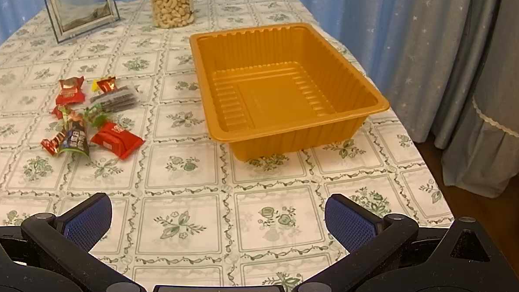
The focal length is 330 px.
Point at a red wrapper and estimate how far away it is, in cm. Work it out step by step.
Location: (113, 138)
Edge pixels: (99, 130), (134, 150)
Size in the image = √((134 − 99)² + (150 − 130)²) = 40 px
True size ≈ 5.3 cm
Depth = focal length × true size ÷ size in the image = 330 × 5.3 ÷ 40 = 43.7 cm
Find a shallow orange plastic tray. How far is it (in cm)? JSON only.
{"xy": [276, 88], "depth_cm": 50.9}
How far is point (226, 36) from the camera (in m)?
0.536
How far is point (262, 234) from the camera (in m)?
0.308
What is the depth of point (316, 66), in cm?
50.6
